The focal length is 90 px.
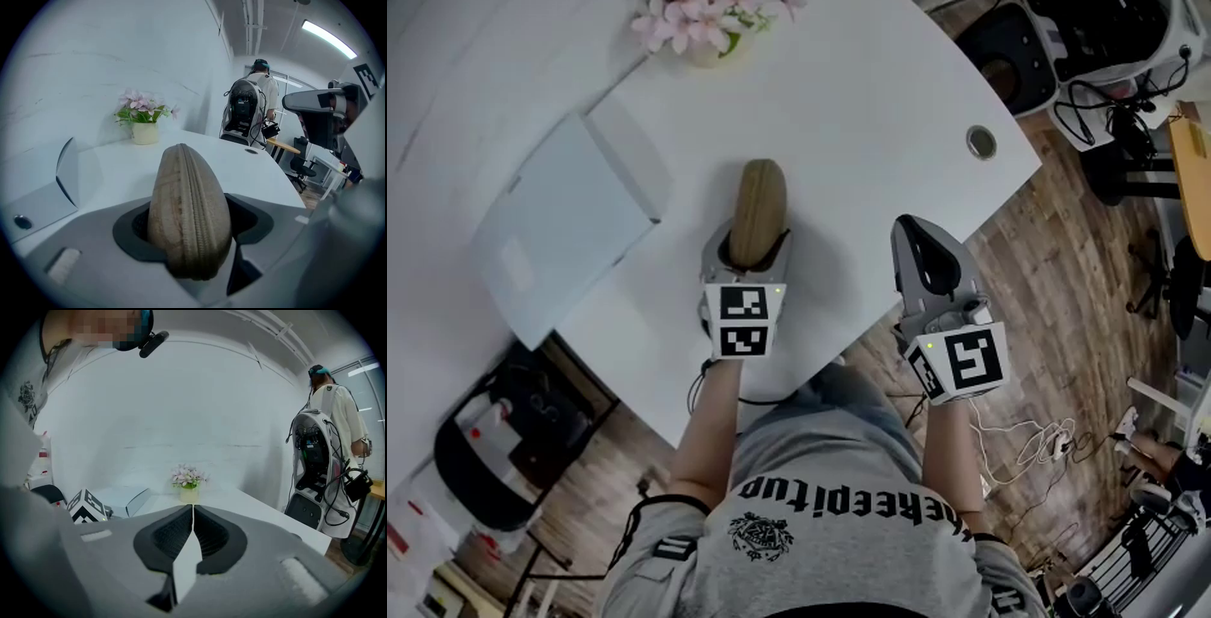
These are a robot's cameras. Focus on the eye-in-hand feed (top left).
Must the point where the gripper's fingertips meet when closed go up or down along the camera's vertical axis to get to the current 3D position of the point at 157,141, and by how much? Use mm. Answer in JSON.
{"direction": "up", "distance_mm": 98}

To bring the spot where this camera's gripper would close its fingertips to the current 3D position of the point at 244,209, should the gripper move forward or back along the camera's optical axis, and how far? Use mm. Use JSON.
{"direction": "back", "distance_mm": 50}

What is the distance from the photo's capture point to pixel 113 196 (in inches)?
4.11

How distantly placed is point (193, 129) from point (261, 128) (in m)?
0.569

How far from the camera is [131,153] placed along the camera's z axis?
0.229m

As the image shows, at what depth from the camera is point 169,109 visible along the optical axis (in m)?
0.322

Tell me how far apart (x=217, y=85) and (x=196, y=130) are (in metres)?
0.763

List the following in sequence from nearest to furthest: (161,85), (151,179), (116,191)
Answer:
1. (116,191)
2. (151,179)
3. (161,85)

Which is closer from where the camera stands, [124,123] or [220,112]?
[124,123]

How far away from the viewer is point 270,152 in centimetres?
152.2

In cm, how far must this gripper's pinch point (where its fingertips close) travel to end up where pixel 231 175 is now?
12.3

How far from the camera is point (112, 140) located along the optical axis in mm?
273

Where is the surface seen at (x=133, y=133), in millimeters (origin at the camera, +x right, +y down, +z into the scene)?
(-214, -70, 287)

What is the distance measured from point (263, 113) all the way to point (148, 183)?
30.22 inches

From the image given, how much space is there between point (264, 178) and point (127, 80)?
0.550 metres

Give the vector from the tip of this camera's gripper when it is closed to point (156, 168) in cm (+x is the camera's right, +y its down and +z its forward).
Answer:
(-9.0, -1.8, 8.1)

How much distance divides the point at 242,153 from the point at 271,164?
4.85 inches

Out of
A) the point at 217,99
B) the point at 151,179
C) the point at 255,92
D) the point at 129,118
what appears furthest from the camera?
the point at 217,99

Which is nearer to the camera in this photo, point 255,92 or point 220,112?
point 255,92

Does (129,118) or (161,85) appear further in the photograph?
(161,85)

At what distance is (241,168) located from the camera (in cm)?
24.0

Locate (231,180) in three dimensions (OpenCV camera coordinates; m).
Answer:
(0.082, 0.061, 0.186)

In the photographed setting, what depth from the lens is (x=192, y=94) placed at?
2.065 ft

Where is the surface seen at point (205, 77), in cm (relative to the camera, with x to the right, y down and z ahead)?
(11.6, -72.3, 71.7)

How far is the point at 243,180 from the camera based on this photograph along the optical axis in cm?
18.8

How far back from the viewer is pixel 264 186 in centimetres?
17.1

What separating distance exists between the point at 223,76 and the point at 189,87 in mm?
1015
